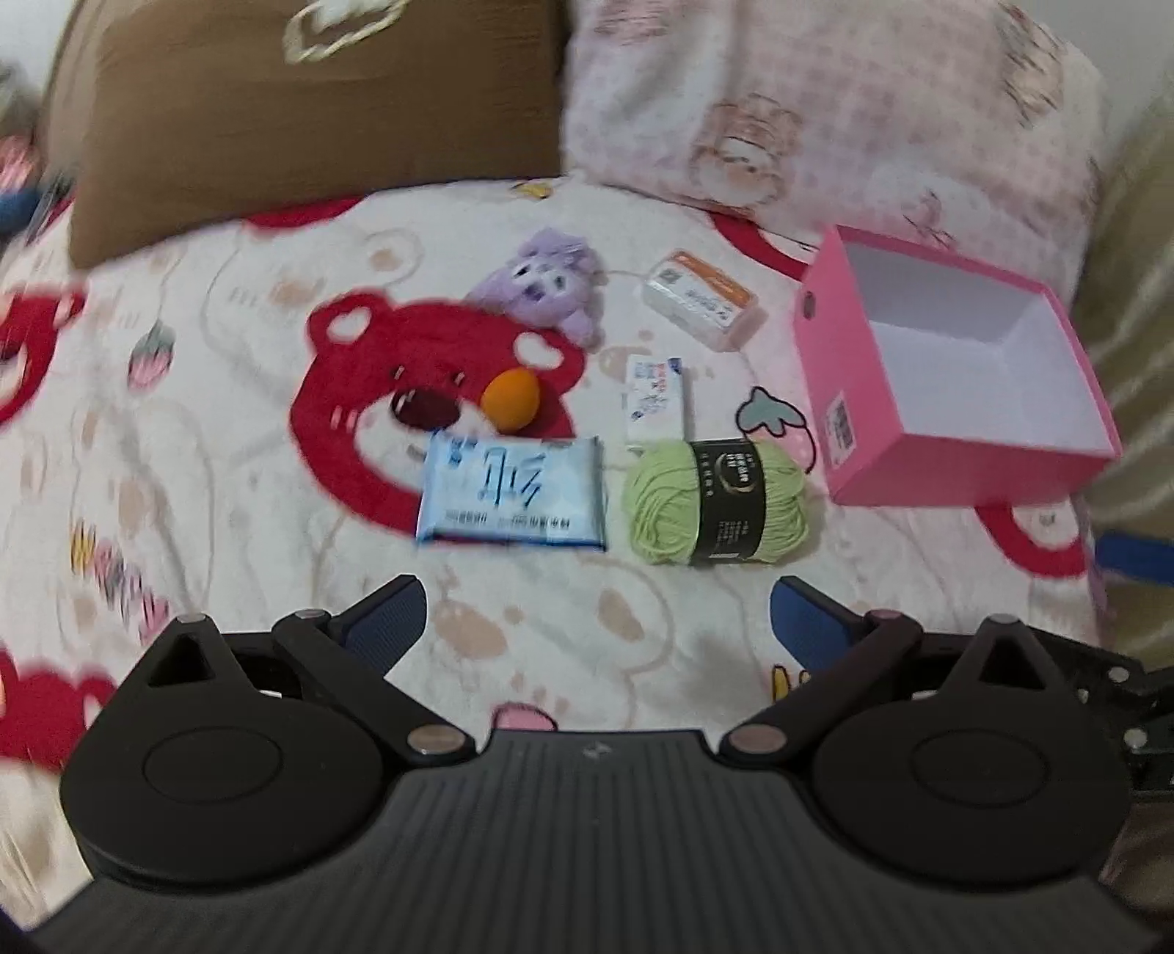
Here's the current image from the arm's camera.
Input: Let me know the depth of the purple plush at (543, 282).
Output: 42.5 cm
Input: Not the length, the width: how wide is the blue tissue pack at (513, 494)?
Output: 7.1 cm
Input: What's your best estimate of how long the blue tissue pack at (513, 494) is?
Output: 12.2 cm
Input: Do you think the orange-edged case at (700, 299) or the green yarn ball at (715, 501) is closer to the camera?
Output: the green yarn ball
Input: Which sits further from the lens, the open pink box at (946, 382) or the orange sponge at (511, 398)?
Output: the open pink box
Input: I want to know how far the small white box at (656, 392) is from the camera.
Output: 40.8 cm
